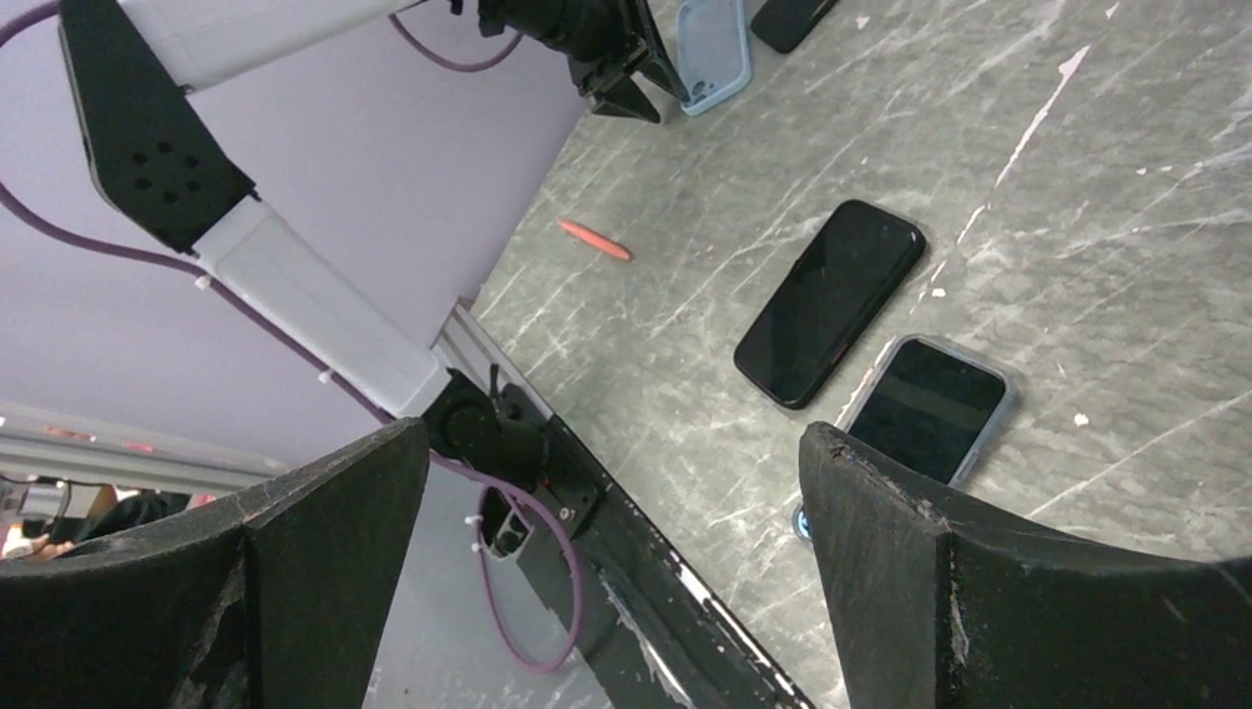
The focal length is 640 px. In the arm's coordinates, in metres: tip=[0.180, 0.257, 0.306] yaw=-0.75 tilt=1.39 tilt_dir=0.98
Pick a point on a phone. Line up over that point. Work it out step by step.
Phone: at (854, 265)
Spot straight below the gripper: (998, 565)
Offset right in the image: about -0.042 m
Offset up in the image: about 0.204 m
Image right, in the arm's axes = (cos(yaw), sin(yaw)) = (cos(-0.75), sin(-0.75)) = (0.732, -0.682)
Image up, in the arm's axes = (-sin(yaw), cos(yaw)) = (0.682, 0.732)
Move = offset right * image right + offset up * image up = -0.042 * (0.732, -0.682) + 0.204 * (0.682, 0.732) = (0.108, 0.178) m
Target = tip + move = (0.180, 0.257) + (0.108, 0.178) = (0.288, 0.435) m
Length of the move = sqrt(0.108^2 + 0.178^2) = 0.208 m
Already lined up (within 0.02 m)? 0.208 >= 0.02, so no
